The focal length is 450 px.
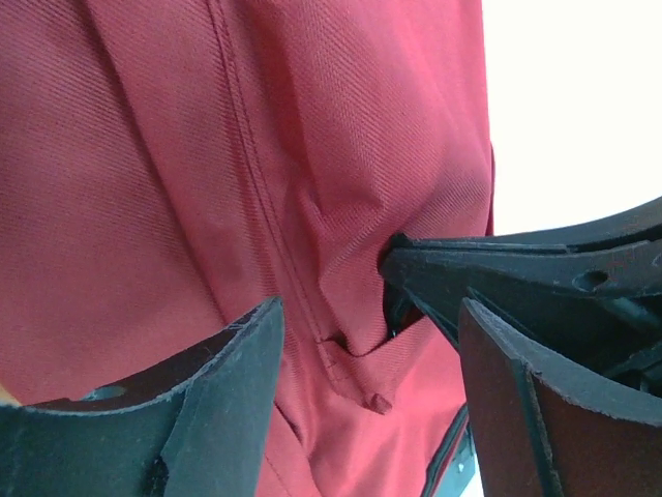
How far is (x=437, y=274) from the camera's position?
0.526 ft

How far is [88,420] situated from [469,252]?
13.4cm

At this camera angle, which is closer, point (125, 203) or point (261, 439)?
point (261, 439)

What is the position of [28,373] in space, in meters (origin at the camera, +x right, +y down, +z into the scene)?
(-0.095, 0.040, 0.150)

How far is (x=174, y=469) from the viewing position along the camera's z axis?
0.224 feet

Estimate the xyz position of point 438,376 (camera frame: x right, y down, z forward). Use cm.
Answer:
(6.8, 8.0, 27.5)

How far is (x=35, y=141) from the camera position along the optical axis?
127 mm

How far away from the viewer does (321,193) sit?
0.490 ft

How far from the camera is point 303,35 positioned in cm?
12.3

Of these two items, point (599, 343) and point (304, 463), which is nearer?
point (599, 343)

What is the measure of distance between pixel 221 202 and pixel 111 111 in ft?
0.131

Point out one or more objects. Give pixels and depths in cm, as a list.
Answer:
- bag (136,186): 14.3 cm

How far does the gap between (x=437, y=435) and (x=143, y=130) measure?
0.977 ft

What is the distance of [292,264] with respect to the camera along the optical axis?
166 millimetres

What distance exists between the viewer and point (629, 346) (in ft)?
0.396

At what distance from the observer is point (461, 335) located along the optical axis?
136 millimetres

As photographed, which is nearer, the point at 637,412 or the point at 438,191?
the point at 637,412

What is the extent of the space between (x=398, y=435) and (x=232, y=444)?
0.200m
